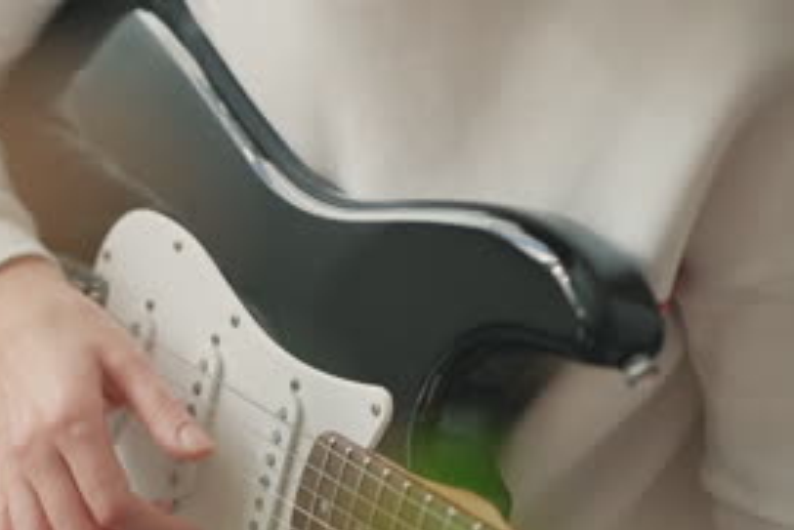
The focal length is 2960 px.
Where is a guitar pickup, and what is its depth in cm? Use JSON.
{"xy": [200, 414], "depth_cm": 133.0}
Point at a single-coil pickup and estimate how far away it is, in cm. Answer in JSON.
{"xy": [273, 472], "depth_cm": 128.9}
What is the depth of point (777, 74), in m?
1.187
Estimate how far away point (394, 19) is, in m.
1.256
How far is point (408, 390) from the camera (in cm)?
124.0
